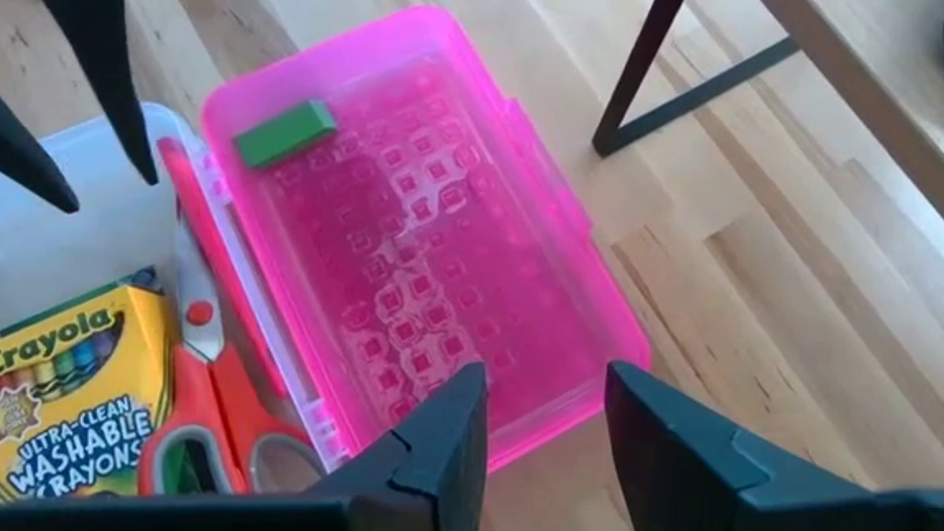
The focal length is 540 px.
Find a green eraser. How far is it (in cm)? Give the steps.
Location: (305, 124)
Edges: (242, 155), (328, 112)
Apparent size = √((328 − 242)² + (155 − 112)²) = 96 px
Physical size ≈ 4.8 cm
Distance = focal length × physical size ÷ apparent size = 540 × 4.8 ÷ 96 = 27.0 cm
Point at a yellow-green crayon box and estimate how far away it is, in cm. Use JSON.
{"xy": [71, 378], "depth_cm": 21.2}
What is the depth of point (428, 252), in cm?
27.0
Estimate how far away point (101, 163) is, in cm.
25.0
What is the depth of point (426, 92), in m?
0.292
